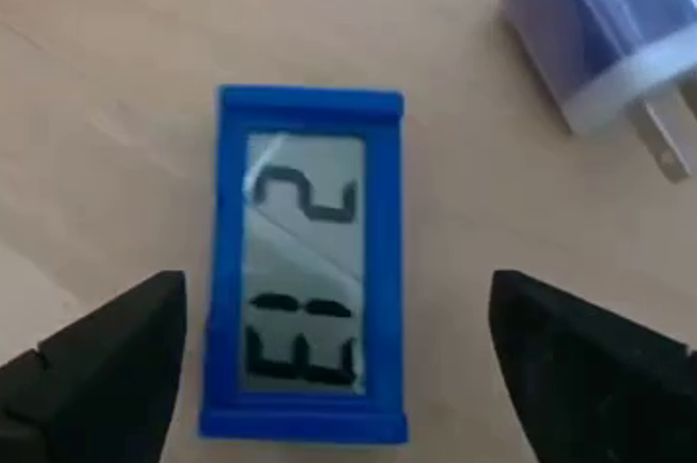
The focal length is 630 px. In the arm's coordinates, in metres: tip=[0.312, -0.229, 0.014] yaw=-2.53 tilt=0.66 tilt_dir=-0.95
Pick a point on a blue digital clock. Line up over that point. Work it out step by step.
Blue digital clock: at (308, 263)
Spot straight below the gripper: (335, 292)
Offset right in the picture ≈ -0.005 m
Offset up in the picture ≈ 0.005 m
Picture right, in the arm's axes = (cos(yaw), sin(yaw)) = (cos(-2.53), sin(-2.53)) = (-0.819, -0.574)
Picture up, in the arm's axes = (-sin(yaw), cos(yaw)) = (0.574, -0.819)
Move = offset right * picture right + offset up * picture up = -0.005 * (-0.819, -0.574) + 0.005 * (0.574, -0.819) = (0.007, -0.001) m
New position = tip + move = (0.312, -0.229) + (0.007, -0.001) = (0.319, -0.230) m
Distance to move = sqrt(0.007^2 + (-0.001)^2) = 0.007 m
Lined up before moving (within 0.02 m)? 0.007 < 0.02, so yes
